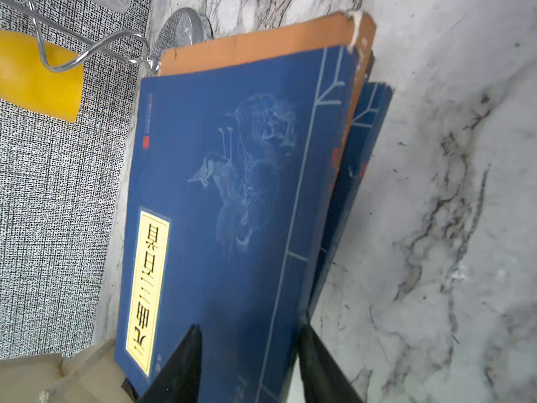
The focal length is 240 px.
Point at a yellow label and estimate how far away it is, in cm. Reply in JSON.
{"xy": [154, 227], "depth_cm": 14.5}
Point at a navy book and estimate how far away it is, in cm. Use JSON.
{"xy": [241, 130], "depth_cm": 9.8}
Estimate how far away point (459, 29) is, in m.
0.114
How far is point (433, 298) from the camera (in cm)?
11.4
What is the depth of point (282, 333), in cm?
8.4
